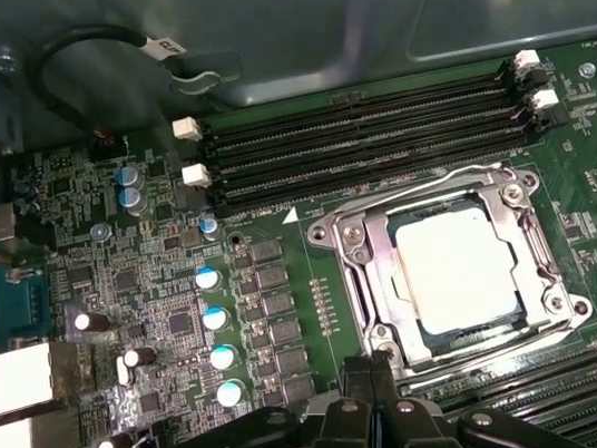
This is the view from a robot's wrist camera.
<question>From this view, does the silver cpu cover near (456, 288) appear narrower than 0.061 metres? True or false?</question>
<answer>False</answer>
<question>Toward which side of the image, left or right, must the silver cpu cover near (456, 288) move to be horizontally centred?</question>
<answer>left</answer>
